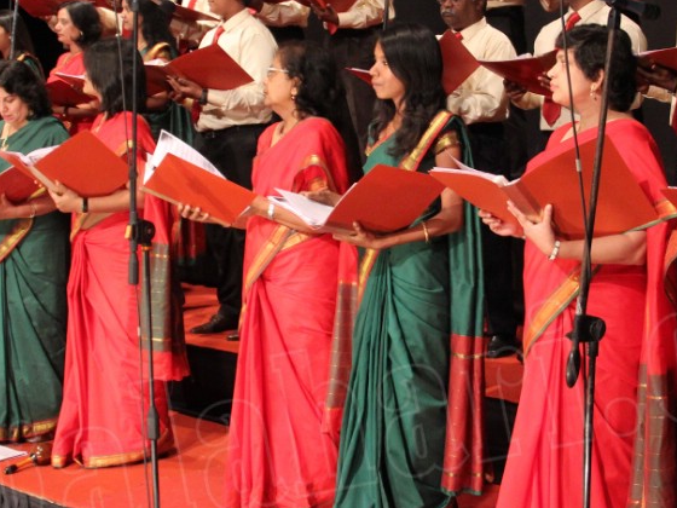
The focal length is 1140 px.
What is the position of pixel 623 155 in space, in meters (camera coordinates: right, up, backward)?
(0.66, 0.23, -2.62)

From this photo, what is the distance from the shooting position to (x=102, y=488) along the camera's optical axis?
12.6ft

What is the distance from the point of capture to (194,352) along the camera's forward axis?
480 centimetres

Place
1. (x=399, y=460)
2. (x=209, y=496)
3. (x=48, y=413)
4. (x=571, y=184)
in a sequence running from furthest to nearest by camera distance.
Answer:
(x=48, y=413), (x=209, y=496), (x=399, y=460), (x=571, y=184)

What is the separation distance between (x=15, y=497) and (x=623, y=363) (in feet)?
7.19

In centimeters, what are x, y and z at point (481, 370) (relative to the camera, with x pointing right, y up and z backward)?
(39, -32, -312)

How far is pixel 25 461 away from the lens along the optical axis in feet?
13.5

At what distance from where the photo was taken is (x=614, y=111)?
8.92 ft

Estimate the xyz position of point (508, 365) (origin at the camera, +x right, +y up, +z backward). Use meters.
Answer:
(0.61, -0.40, -4.08)

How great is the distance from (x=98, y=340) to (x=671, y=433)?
2184 millimetres

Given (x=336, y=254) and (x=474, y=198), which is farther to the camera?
(x=336, y=254)

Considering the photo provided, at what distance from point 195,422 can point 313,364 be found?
4.42 ft

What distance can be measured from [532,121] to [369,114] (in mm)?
1108

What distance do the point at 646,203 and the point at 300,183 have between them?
3.94ft

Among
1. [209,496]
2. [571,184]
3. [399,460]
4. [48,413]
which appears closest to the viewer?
[571,184]

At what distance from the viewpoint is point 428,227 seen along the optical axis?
3094 mm

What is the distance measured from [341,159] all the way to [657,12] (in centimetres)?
151

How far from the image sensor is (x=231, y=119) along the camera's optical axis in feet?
16.6

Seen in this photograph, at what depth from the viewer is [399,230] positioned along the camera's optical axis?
3119 mm

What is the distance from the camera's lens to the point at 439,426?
10.3 ft

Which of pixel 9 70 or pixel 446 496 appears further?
pixel 9 70

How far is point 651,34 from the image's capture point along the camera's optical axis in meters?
5.86

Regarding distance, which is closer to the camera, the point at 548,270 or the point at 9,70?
the point at 548,270
